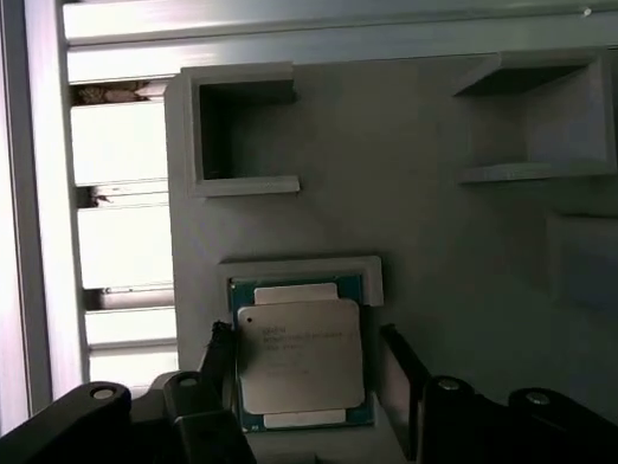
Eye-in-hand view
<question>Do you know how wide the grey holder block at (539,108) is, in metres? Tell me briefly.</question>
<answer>The grey holder block at (539,108) is roughly 0.047 m across.</answer>
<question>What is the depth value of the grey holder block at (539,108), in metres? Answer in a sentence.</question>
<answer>The distance between the lens and the grey holder block at (539,108) is 0.163 m.</answer>
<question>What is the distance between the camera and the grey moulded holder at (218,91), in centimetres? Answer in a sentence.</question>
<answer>In camera coordinates, the grey moulded holder at (218,91) has a depth of 14.5 cm.</answer>
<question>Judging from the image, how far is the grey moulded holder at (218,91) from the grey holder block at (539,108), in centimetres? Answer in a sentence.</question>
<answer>The vector from the grey moulded holder at (218,91) to the grey holder block at (539,108) has a length of 11.1 cm.</answer>
